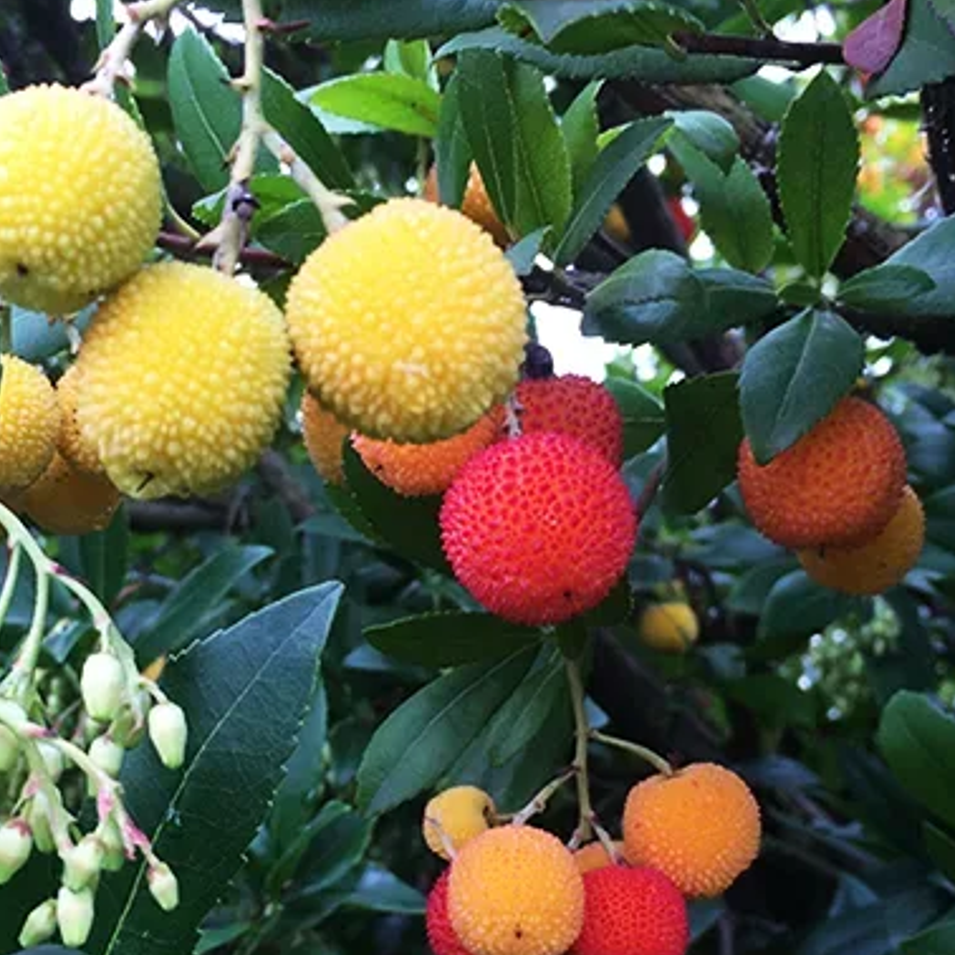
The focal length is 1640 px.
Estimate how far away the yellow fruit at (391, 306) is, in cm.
14.7
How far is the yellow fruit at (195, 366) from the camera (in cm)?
14.3
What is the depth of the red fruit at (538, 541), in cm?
17.9
